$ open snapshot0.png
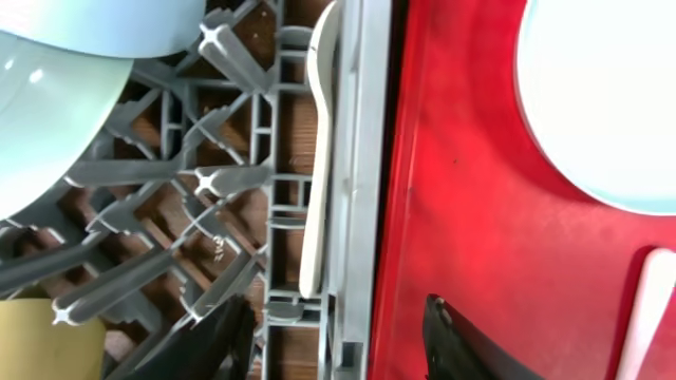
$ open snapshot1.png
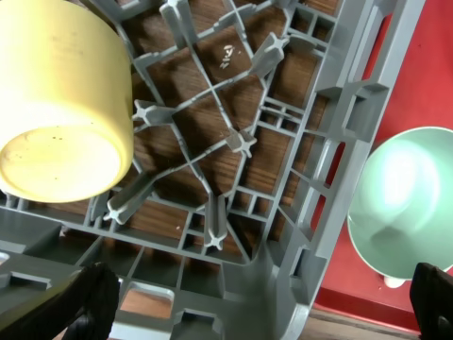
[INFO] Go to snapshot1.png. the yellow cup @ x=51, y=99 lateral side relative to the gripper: left
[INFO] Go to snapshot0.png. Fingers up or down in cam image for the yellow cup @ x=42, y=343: down
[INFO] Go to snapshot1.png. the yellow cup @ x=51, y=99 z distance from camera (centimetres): 11
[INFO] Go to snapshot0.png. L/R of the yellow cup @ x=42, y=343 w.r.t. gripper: left
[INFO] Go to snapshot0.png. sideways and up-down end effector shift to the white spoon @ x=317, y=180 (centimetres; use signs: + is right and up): [-1, 0]
